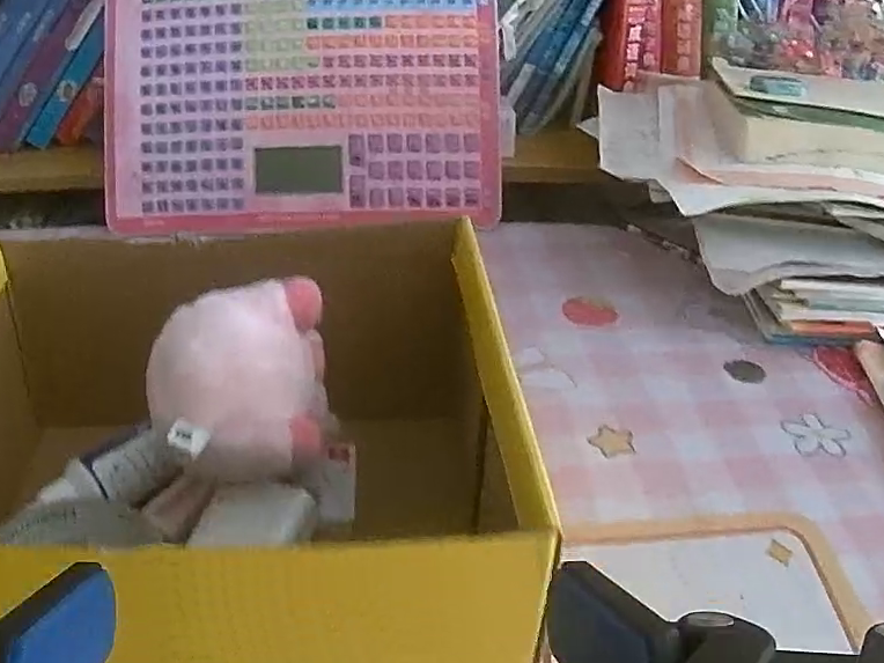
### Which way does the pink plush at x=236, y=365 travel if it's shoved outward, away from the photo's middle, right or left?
Left.

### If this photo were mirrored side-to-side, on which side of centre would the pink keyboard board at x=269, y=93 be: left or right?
Right.

